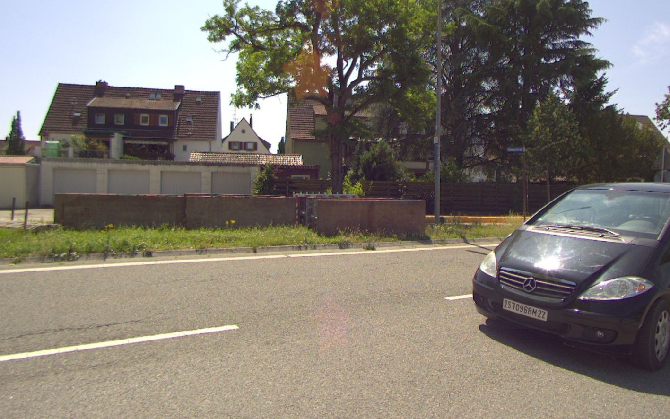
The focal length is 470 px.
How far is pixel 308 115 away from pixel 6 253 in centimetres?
4339

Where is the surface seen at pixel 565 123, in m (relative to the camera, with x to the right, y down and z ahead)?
(11.85, -4.24, 23.65)

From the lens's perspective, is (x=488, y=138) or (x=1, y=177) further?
(x=488, y=138)

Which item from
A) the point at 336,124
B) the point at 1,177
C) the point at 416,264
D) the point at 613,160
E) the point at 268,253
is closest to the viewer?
the point at 416,264

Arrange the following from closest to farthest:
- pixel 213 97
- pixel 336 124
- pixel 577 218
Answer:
pixel 577 218 < pixel 336 124 < pixel 213 97

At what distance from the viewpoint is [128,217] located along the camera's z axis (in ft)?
38.5

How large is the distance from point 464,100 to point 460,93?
4006 mm

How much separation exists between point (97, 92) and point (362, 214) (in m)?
45.5

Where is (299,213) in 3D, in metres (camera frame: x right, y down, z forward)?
(-1.10, 0.12, 14.24)

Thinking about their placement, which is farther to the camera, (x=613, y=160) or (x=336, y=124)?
(x=613, y=160)

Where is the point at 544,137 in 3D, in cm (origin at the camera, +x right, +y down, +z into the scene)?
(1109, -368, 2445)

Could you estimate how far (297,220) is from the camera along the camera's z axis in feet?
40.8

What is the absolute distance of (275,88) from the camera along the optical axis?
19.7m

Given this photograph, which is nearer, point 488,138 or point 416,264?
point 416,264

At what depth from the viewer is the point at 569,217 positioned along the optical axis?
16.4 feet

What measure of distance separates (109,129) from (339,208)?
41247 mm

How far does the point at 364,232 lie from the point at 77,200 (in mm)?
7019

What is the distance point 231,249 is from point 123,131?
133ft

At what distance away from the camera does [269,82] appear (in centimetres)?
1850

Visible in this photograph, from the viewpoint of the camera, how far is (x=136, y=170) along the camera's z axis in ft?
91.5

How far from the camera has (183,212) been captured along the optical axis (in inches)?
475

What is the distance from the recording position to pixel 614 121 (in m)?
28.9

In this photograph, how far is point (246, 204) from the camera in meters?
12.6
